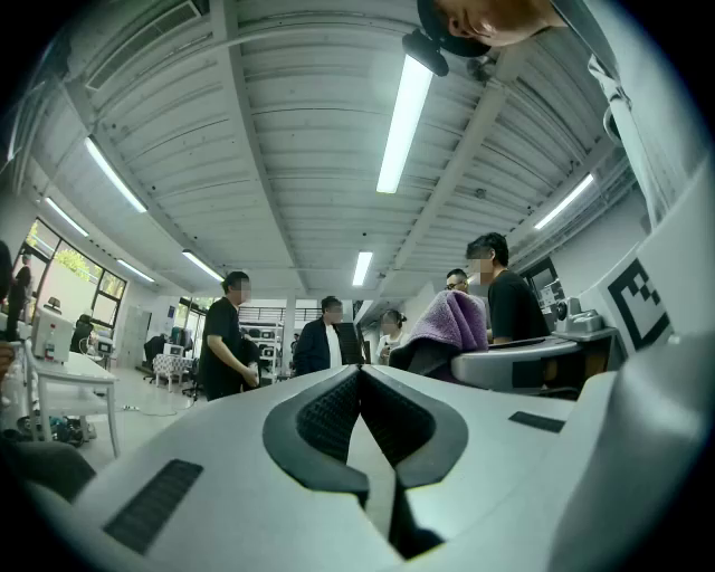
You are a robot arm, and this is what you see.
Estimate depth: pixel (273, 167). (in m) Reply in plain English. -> Looks like 1.6 meters.
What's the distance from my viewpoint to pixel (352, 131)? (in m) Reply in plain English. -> It's roughly 1.4 meters from the lens.
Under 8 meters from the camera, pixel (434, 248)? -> Yes.
